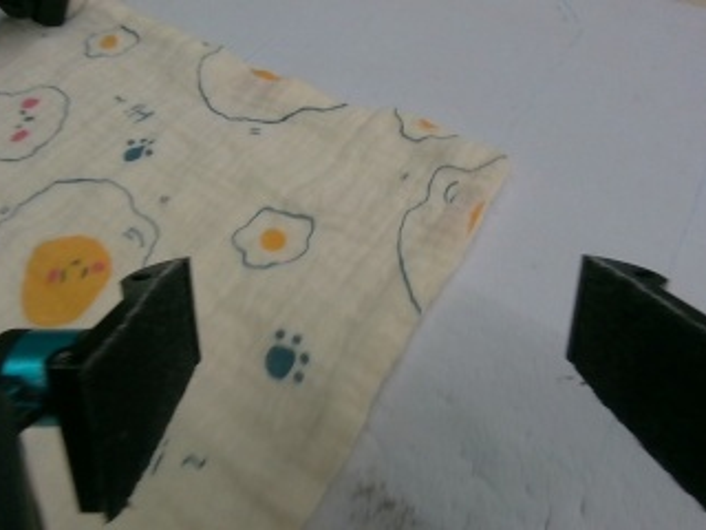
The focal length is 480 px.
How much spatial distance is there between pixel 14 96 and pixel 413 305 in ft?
0.741

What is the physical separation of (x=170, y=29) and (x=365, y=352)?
8.64 inches

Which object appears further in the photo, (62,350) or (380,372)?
(380,372)

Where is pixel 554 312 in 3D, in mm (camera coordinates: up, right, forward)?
(-15, 64, 156)

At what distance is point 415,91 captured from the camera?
0.221 meters

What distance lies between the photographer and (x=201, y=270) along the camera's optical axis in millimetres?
169

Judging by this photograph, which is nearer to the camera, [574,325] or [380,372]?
[574,325]

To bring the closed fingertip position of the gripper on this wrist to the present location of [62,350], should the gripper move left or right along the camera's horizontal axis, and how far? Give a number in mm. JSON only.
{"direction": "left", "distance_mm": 45}

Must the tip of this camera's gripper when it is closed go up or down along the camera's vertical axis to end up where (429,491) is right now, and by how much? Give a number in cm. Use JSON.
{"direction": "down", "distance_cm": 5.3}

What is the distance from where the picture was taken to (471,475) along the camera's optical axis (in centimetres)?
12.9

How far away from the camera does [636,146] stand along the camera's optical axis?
0.197 metres

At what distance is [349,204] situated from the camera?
0.184 meters

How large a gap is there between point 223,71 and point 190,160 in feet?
0.204

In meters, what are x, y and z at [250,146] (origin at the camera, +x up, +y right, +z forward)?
(0.051, -0.044, 0.204)

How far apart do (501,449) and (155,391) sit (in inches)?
3.75

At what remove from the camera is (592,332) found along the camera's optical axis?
94 mm

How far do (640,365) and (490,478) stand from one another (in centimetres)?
6.3

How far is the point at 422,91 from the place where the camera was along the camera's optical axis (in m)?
0.221

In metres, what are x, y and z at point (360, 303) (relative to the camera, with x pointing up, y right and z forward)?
(-0.013, 0.002, 0.160)

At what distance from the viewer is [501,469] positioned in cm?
13.0

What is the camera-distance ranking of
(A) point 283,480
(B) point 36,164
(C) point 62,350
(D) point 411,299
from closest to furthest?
(C) point 62,350 → (A) point 283,480 → (D) point 411,299 → (B) point 36,164

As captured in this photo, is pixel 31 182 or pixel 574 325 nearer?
pixel 574 325

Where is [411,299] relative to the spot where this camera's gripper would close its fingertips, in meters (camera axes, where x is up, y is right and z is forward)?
(-0.005, 0.015, 0.047)

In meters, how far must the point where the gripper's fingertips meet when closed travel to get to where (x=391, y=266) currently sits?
0.056

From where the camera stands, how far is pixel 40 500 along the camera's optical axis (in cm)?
12.7

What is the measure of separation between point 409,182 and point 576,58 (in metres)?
0.115

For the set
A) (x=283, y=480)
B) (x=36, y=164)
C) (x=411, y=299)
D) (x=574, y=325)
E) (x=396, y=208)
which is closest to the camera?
(x=574, y=325)
